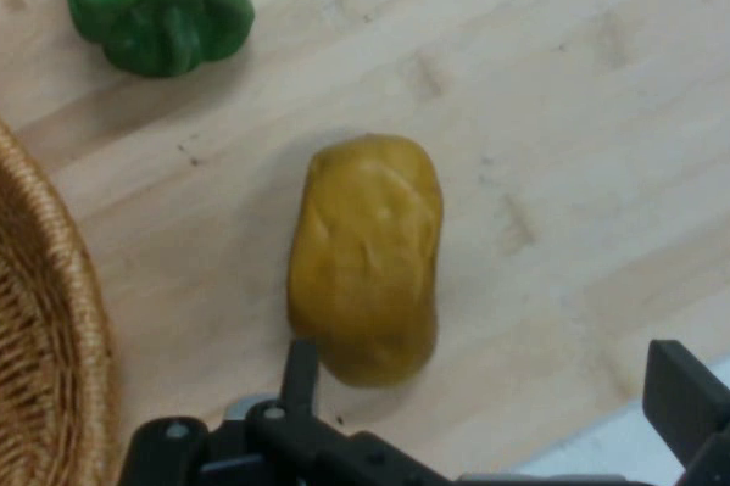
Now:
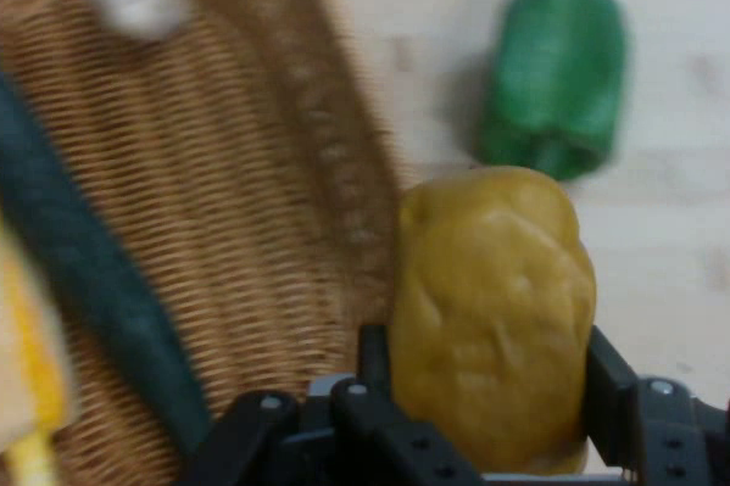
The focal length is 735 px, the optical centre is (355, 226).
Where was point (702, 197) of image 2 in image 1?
[381, 7]
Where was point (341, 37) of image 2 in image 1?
out of view
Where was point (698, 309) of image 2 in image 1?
[424, 125]
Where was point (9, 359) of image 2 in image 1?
out of view
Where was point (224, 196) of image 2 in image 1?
out of view
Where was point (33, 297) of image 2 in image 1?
out of view
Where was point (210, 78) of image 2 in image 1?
out of view
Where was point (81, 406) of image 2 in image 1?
out of view
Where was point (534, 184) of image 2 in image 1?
moved
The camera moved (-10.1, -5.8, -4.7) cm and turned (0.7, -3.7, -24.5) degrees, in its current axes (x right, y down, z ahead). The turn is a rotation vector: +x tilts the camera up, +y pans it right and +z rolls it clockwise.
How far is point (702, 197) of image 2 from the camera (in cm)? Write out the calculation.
In image 1: (381, 7)
Lens distortion: small
Without the rotation = (381, 7) rotated by (-0.7, 3.7, 24.5) degrees = (514, 55)
Shift in x = 514 - 702 = -188 px
Pixels from centre = 514 - 355 = 159 px
Depth = (focal length * move right - pixels from centre * move ahead) / shift = (735 * (-10.1) - 159 * (-4.7)) / (-188) = (-7423.5 - (-747.3)) / (-188) = -6676.2 / (-188) = 35.5 cm
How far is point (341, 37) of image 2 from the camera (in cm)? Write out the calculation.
In image 1: out of view, so can't triangulate
Depth ≈ 32.0 cm
